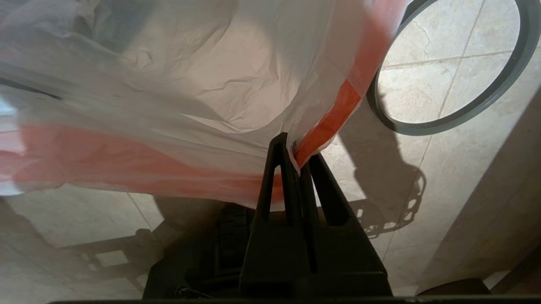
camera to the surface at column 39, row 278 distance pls 70.0 cm
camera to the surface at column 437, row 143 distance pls 54.3 cm
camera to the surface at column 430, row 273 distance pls 96.4 cm
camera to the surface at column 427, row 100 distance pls 47.1 cm
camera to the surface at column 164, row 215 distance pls 59.5 cm
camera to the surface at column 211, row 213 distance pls 60.7 cm
